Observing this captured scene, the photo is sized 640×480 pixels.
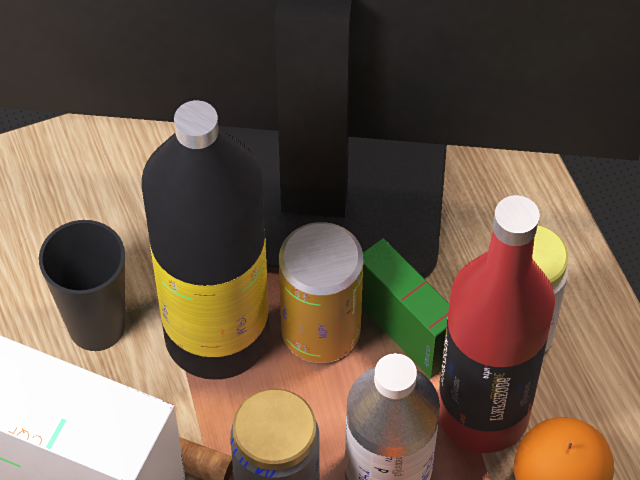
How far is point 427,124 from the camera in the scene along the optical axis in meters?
1.512

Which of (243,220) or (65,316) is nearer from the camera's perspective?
(243,220)

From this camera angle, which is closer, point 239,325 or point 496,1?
point 496,1

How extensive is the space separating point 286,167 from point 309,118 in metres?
0.076

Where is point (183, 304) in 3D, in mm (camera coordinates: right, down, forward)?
(-105, 50, 1427)

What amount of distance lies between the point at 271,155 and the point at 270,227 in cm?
7.4

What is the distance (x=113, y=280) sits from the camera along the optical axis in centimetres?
144.5

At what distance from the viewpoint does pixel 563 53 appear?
141.4 centimetres

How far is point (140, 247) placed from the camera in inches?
62.70

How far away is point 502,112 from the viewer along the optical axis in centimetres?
148.7

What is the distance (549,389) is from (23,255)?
1.508ft

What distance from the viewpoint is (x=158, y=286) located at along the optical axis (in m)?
1.446

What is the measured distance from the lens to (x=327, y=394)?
4.985ft

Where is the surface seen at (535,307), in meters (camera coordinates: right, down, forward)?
(0.154, 0.048, 1.324)

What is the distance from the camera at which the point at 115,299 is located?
1475 millimetres

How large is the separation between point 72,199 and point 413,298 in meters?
0.331
